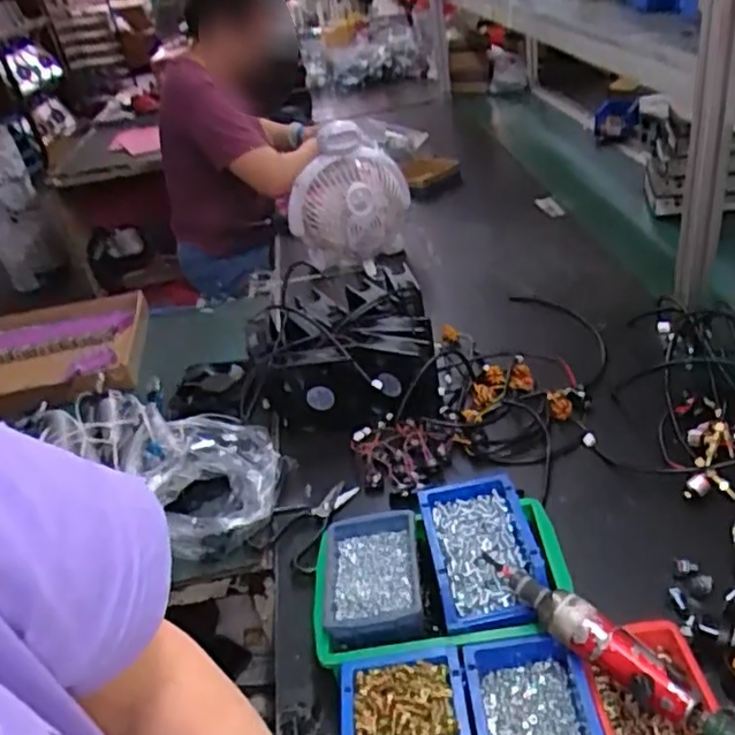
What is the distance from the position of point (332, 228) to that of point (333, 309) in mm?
374

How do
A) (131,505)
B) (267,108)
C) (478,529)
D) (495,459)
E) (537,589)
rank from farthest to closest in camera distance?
(267,108) > (495,459) > (478,529) > (537,589) > (131,505)

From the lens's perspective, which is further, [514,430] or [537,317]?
[537,317]

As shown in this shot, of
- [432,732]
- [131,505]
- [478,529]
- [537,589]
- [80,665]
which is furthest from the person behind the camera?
[478,529]

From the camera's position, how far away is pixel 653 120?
1979 millimetres

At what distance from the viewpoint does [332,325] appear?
1082 mm

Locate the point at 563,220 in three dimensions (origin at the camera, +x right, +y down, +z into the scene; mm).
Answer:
(451, -331, 1603)

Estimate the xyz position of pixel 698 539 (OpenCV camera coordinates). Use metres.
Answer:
(0.365, 0.190, 0.727)

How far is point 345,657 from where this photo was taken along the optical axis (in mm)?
616

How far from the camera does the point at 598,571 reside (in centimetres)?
75.5

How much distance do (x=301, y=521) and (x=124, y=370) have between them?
1.688ft

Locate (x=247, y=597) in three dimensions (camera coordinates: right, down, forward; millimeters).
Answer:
(-140, 273, 824)

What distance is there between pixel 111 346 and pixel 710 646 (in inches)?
42.78

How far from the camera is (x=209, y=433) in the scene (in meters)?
0.981

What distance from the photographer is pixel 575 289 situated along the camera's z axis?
1.203 meters

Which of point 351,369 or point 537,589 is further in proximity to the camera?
point 351,369

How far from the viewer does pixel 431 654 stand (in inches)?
23.66

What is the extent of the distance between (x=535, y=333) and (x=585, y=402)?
323 millimetres

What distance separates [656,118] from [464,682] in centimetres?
185.0

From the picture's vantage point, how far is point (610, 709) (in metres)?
0.569

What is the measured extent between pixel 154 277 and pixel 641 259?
1.840 meters

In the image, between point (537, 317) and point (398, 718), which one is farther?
point (537, 317)

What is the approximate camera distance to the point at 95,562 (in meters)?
0.294
